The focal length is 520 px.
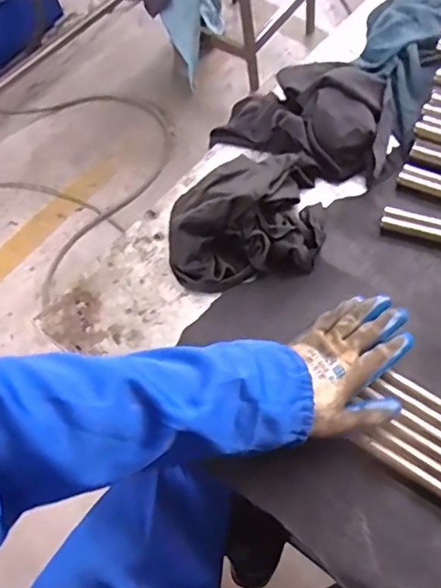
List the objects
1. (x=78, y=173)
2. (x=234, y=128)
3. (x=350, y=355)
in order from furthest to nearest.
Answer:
(x=78, y=173), (x=234, y=128), (x=350, y=355)

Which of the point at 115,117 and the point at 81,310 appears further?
the point at 115,117

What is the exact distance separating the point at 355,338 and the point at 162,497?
268mm

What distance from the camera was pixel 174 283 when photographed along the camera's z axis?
0.59 m

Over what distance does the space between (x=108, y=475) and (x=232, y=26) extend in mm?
1883

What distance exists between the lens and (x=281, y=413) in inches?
15.70

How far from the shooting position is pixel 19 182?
5.481ft

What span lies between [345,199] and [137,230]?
247mm

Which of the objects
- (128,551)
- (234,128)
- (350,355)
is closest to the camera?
(350,355)

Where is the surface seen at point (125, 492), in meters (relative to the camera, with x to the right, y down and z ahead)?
(-0.099, 0.207, 0.532)

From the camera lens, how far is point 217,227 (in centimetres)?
57.7

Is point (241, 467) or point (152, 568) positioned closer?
point (241, 467)

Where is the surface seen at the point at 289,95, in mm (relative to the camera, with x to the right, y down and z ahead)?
(86, -235, 651)

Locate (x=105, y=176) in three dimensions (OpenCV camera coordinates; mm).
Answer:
(-351, -358, 1734)

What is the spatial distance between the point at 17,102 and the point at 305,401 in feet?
5.70

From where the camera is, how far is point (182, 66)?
6.069 ft

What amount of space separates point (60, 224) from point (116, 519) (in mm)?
1213

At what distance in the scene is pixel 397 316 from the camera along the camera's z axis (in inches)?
19.20

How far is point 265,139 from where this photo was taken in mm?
684

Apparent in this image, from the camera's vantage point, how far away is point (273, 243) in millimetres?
558

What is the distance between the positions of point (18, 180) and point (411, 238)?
138.9 cm

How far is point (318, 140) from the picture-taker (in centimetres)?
62.7
